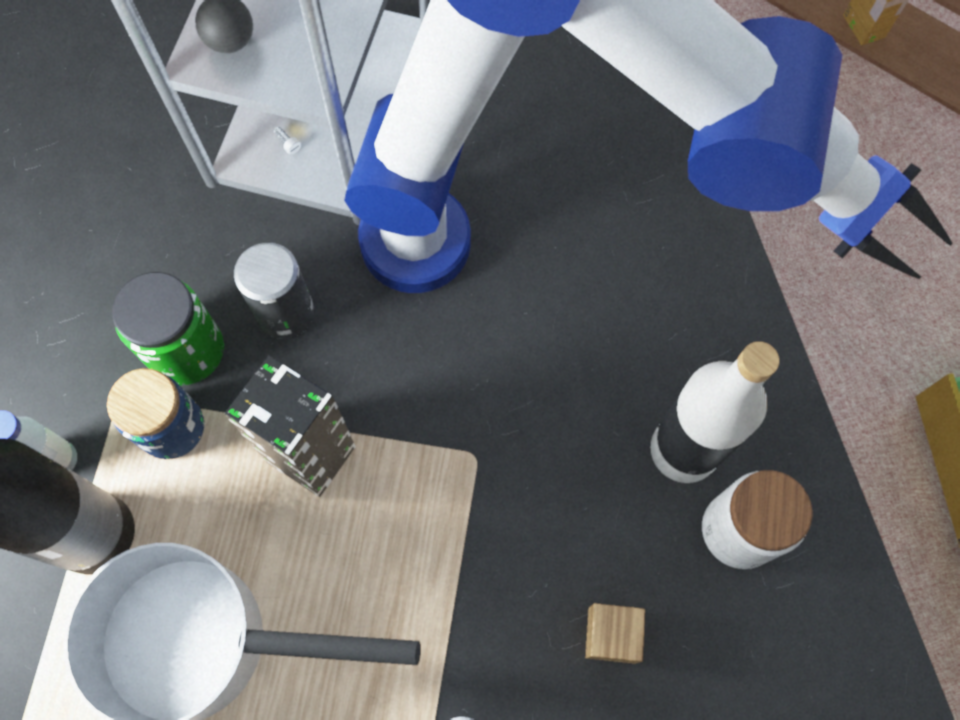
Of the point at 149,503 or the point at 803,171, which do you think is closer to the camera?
the point at 803,171

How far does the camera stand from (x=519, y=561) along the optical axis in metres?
1.040

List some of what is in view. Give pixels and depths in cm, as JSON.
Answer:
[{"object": "pot", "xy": [183, 637], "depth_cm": 100.6}, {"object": "bolt", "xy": [289, 142], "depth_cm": 116.8}]

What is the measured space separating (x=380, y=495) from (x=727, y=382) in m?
0.408

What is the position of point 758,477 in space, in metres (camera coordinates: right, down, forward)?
(0.270, 0.114, 0.947)

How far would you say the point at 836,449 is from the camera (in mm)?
1083

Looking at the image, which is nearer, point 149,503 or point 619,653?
point 619,653

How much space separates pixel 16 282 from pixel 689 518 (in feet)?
2.681

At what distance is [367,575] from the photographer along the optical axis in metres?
1.032

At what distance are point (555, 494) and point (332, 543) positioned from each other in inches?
9.68

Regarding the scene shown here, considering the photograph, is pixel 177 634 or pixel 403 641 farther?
pixel 177 634

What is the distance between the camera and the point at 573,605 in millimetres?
1025

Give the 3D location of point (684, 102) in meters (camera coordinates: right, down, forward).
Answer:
(0.147, -0.185, 0.701)

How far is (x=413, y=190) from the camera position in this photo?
0.937 meters

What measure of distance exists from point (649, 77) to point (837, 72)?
6.07 inches

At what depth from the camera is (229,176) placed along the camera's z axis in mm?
1173

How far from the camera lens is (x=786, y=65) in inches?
27.71

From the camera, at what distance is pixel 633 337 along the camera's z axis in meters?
1.126
